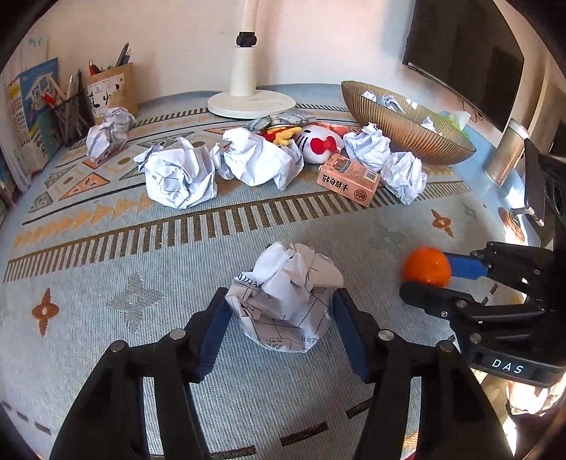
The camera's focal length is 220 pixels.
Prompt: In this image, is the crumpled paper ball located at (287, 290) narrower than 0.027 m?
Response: no

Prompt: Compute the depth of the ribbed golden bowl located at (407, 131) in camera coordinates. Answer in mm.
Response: approx. 221 mm

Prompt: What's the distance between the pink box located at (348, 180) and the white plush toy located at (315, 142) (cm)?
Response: approx. 5.1 cm

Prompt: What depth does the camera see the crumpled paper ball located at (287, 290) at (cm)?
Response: approx. 9.7 cm

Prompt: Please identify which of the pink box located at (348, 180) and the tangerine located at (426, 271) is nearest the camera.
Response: the tangerine

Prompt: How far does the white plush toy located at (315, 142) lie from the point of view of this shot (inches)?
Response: approx. 7.7 in

